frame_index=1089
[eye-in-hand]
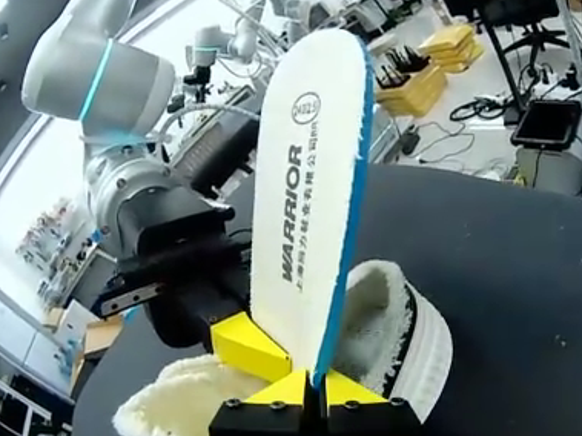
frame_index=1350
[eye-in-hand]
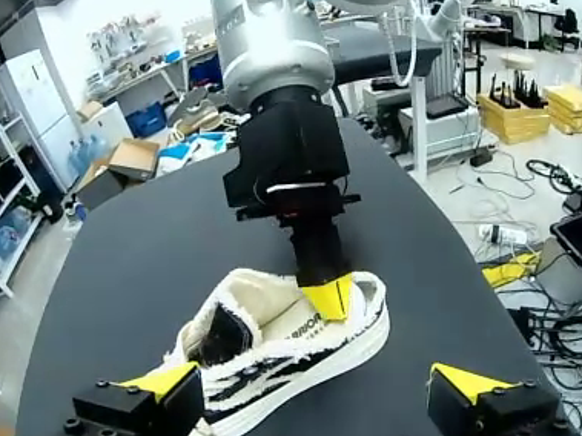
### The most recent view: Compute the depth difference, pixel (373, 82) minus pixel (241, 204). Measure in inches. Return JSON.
{"answer_in": 71.0}

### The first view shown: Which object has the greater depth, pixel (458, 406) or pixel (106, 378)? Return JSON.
{"answer": "pixel (106, 378)"}

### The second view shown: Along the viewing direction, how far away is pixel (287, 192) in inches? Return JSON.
{"answer_in": 9.3}

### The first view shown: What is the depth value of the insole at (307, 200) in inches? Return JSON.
{"answer_in": 4.2}

